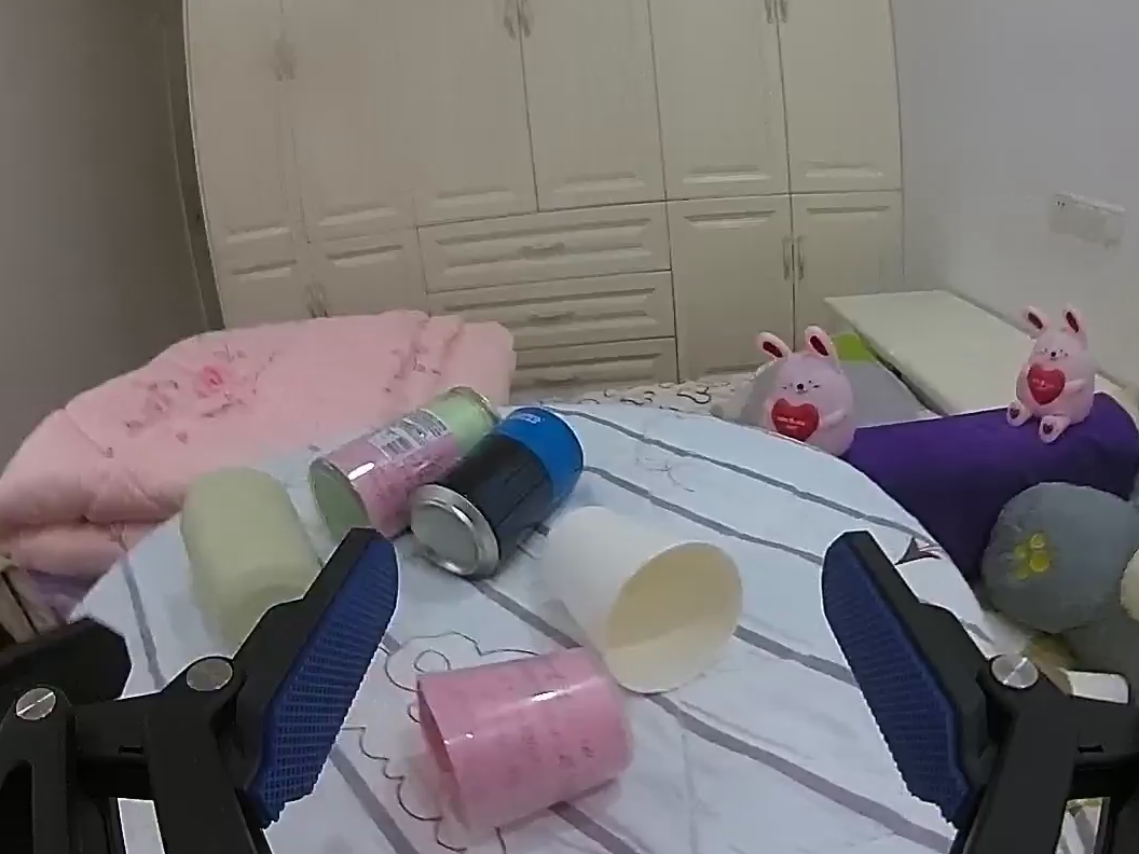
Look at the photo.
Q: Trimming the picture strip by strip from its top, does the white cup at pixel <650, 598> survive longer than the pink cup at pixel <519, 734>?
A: no
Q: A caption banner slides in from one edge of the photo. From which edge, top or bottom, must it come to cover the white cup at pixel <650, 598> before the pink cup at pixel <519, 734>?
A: top
